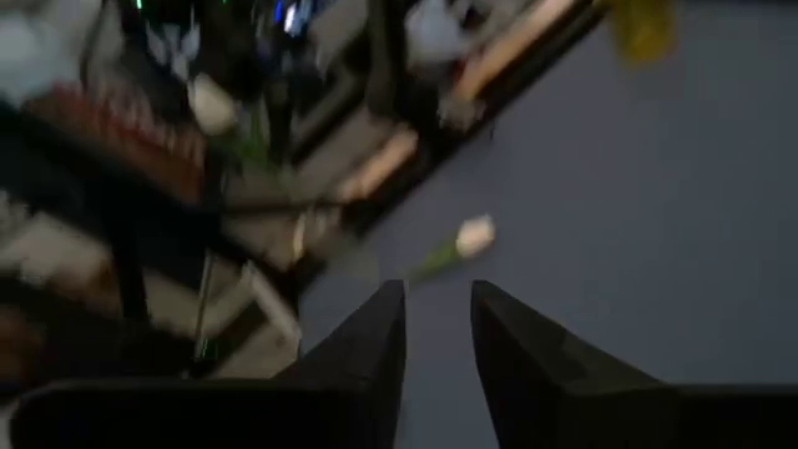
- Which way is the white bud at <478, 231>, left or right of the gripper jaws?
- right
- how far forward must the claw go to be level with the white bud at <478, 231>
- 0.36 m
